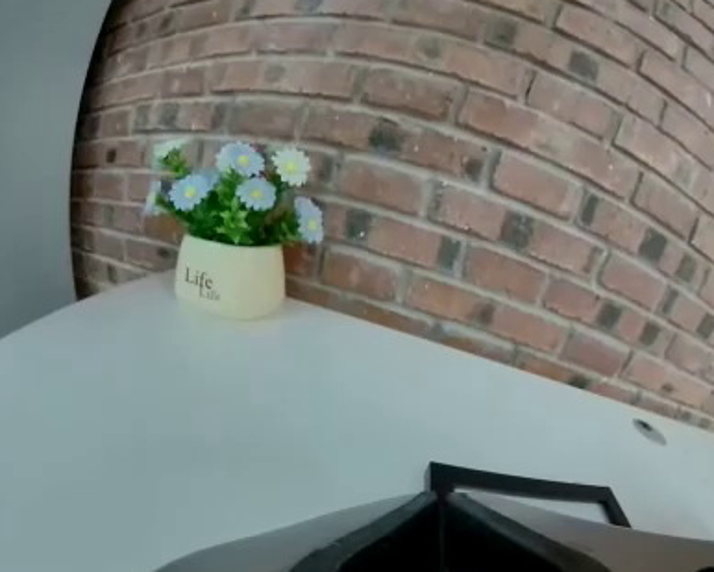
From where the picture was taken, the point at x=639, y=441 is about 19cm away.
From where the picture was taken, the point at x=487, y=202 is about 32cm away.
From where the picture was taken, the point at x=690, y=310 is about 24cm away.
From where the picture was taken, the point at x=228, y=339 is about 27cm away.
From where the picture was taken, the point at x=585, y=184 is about 27cm away.
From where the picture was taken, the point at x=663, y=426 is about 22cm away.
